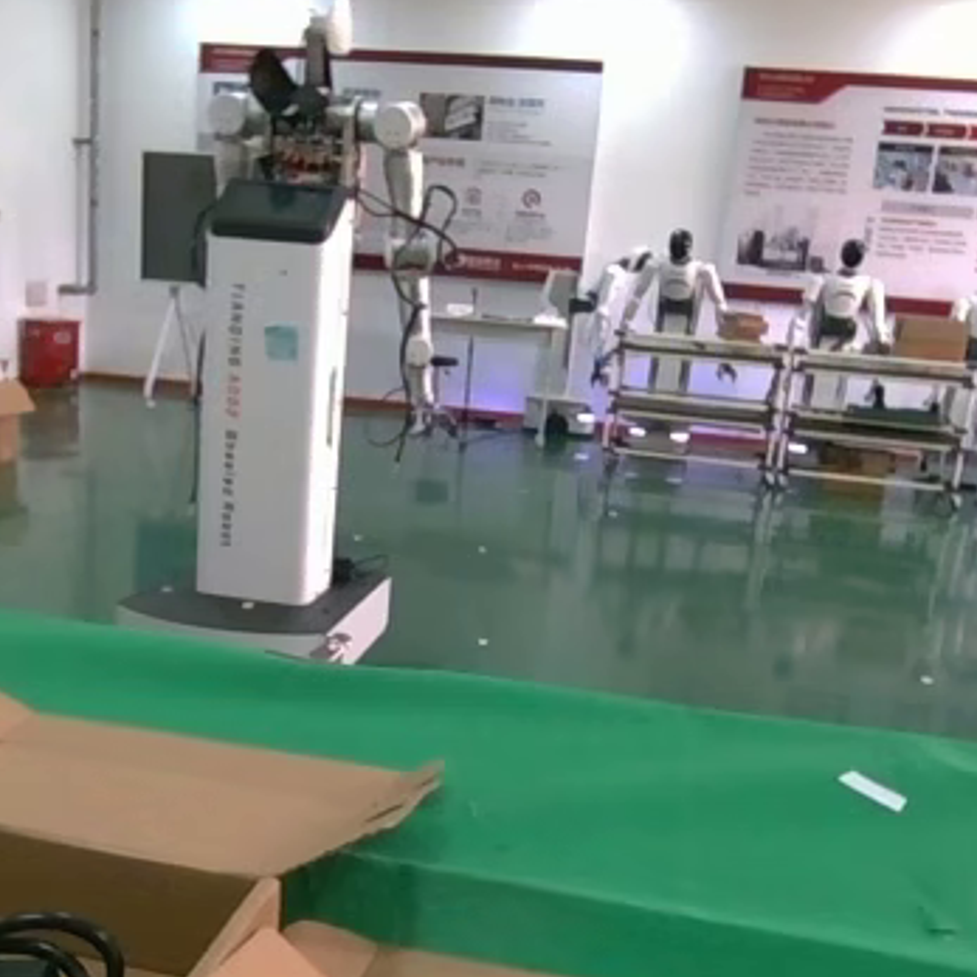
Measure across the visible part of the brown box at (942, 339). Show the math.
True size ≈ 34.8 cm
Edges: (898, 334), (967, 343)
Size in the image = sqrt((967 - 898)^2 + (343 - 334)^2) = 70 px
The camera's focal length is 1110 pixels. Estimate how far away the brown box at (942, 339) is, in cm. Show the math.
Distance from the camera = focal length * true size / size in the image = 1110 * 34.8 / 70 = 551.8 cm
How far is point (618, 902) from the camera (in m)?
0.500
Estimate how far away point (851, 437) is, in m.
5.809
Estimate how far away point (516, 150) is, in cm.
625.0
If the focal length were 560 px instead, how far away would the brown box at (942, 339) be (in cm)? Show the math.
Distance from the camera = focal length * true size / size in the image = 560 * 34.8 / 70 = 278.4 cm
